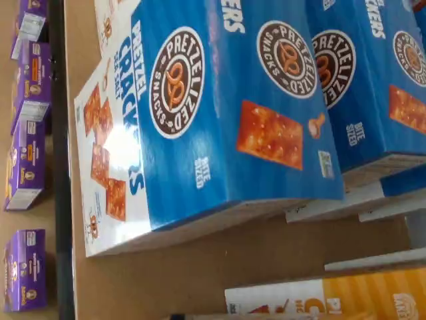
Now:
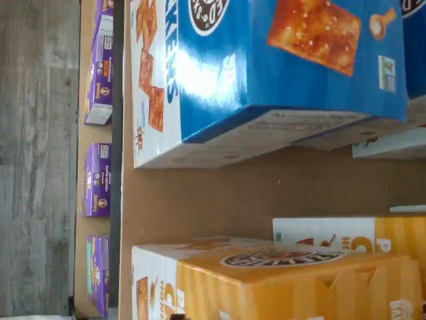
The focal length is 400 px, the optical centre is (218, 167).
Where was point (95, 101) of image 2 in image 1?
[19, 187]
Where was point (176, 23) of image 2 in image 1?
[136, 124]
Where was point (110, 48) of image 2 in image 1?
[33, 132]
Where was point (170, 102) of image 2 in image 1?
[133, 194]
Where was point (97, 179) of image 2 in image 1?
[24, 269]
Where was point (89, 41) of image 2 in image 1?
[8, 124]
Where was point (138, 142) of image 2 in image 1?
[92, 231]
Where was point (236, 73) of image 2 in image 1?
[210, 173]
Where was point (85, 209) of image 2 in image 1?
[10, 303]
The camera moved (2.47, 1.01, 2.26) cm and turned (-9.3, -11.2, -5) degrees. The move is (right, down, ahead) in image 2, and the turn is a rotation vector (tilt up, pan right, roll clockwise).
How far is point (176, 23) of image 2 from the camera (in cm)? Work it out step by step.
Match in image 1: (136, 124)
Lens distortion: small
Corrected for the turn = (136, 124) rotated by (9.3, 11.2, 5) degrees = (221, 54)
Disparity in x = 221 - 176 = 45 px
Pixels from centre = 221 - 218 = 3 px
Depth = (focal length * move right - pixels from centre * move ahead) / disparity = (400 * 2.47 - 3 * 2.26) / 45 = (988 - 6.78) / 45 = 981.22 / 45 = 21.8 cm
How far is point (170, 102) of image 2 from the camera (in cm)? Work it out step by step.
Match in image 1: (133, 194)
Lens distortion: small
Corrected for the turn = (133, 194) rotated by (9.3, 11.2, 5) degrees = (213, 125)
Disparity in x = 213 - 170 = 43 px
Pixels from centre = 213 - 218 = -5 px
Depth = (focal length * move right - pixels from centre * move ahead) / disparity = (400 * 2.47 - (-5) * 2.26) / 43 = (988 - (-11.3)) / 43 = 999.3 / 43 = 23.2 cm
